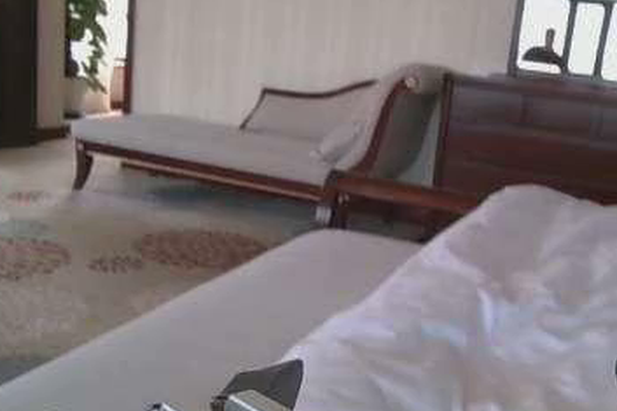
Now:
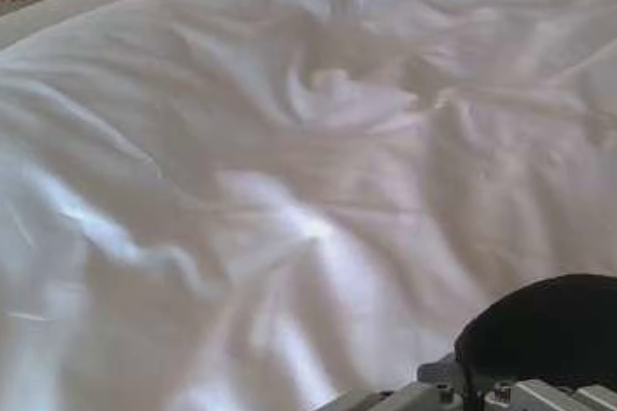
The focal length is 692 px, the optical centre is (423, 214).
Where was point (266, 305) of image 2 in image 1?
out of view
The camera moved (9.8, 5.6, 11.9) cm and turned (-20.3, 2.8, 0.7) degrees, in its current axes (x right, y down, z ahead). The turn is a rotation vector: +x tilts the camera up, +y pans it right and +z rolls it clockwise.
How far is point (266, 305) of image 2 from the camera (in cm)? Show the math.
Match in image 1: out of view, so can't triangulate
Depth by eye ≈ 30.8 cm
